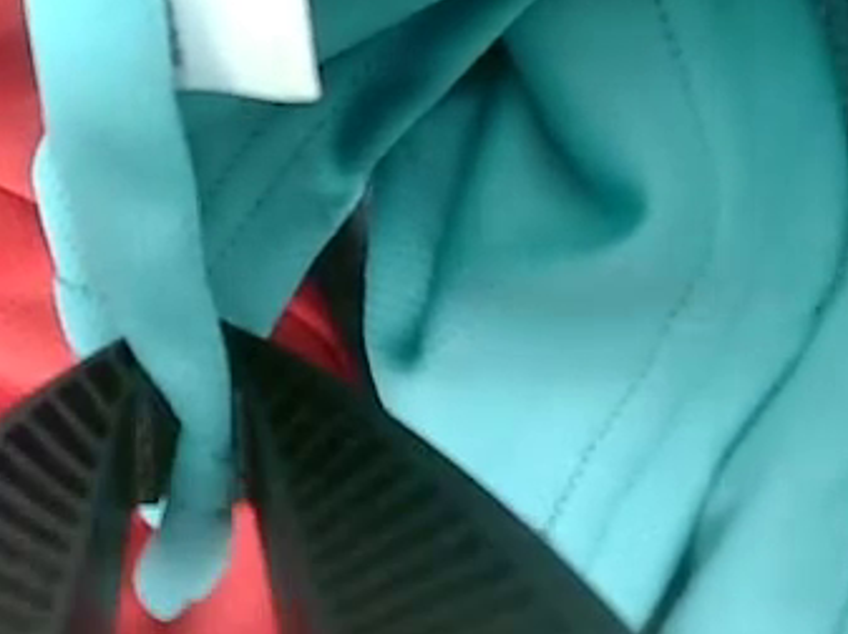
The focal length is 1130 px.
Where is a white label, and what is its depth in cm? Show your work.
Location: (240, 3)
Edge pixels: (171, 30), (311, 17)
Span in the image = sqrt((311 - 171)^2 + (30 - 17)^2) = 141 px
Physical span ≈ 1.3 cm
Distance from the camera = focal length * physical span / span in the image = 1130 * 1.3 / 141 = 10.4 cm
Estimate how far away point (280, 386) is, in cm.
11.7
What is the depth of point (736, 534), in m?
0.131
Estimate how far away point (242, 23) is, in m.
0.103
